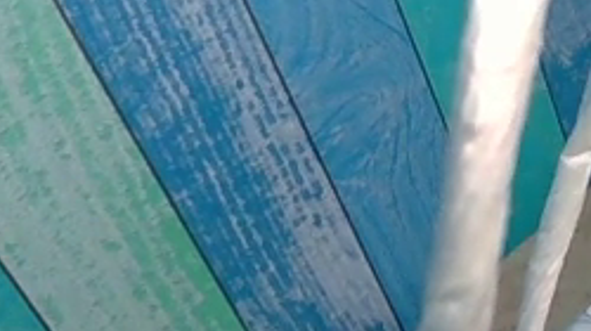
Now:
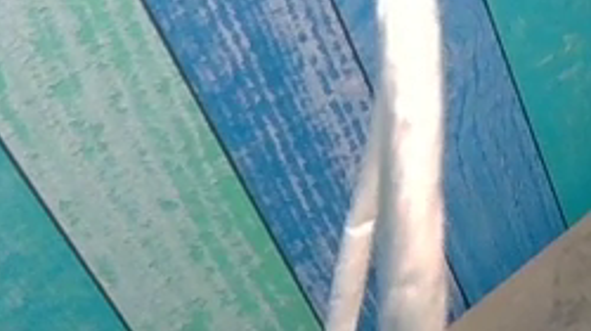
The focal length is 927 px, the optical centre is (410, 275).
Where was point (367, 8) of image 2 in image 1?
[301, 56]
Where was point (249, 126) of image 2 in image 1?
[189, 169]
